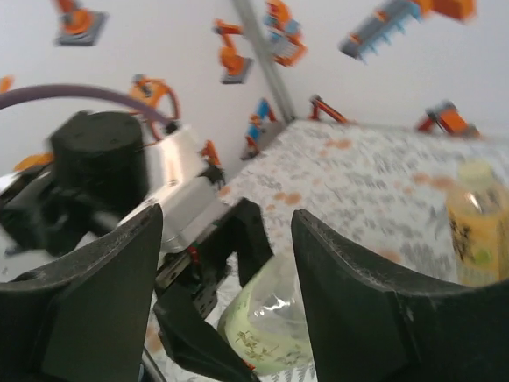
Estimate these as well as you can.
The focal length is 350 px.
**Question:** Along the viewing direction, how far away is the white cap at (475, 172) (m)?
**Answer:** 0.360 metres

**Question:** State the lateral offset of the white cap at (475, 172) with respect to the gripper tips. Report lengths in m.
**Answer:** Right by 0.259 metres

